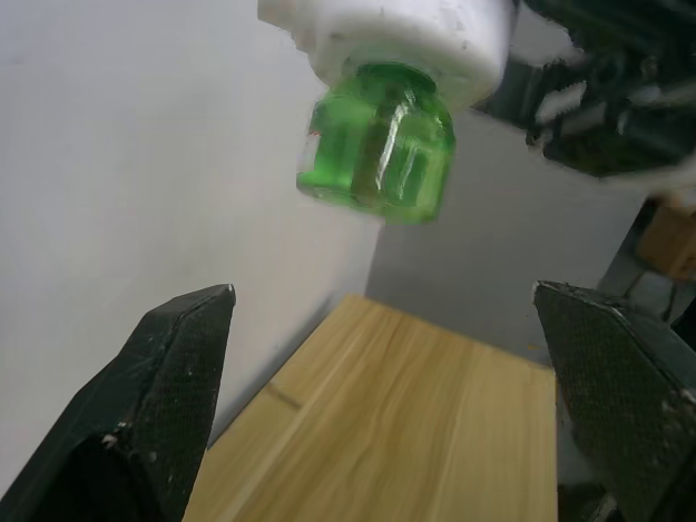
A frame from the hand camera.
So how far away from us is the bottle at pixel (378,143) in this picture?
Roughly 3.8 inches.

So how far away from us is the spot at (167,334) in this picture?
Roughly 2.8 inches.

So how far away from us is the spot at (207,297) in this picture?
Roughly 3.6 inches.

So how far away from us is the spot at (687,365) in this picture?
Roughly 2.5 inches.

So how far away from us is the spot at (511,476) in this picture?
Roughly 16.7 inches.

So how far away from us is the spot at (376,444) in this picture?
Roughly 17.1 inches.

